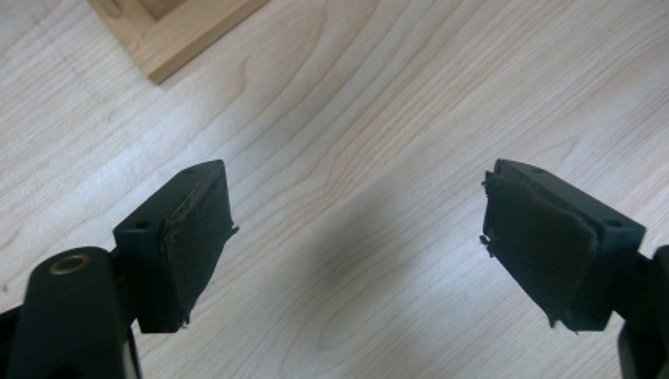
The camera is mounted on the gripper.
Give me the direct distance from pixel [587, 138] to pixel [538, 277]. Give it in centimetres.
12.0 cm
How far into the scene is pixel [627, 193], counting from the camera? Give it in centimetres.
16.0 cm
please estimate depth for pixel [478, 166]
Give it in centimetres.
16.3 cm
Depth check: is pixel [587, 138] in front of pixel [538, 277] from the camera's point of view?
no
Determine whether pixel [275, 348] is positioned at a distance of less than 10 cm from the camera.
no
Pixel [500, 269] is how far from the camera? Give it in centimetres.
15.6 cm
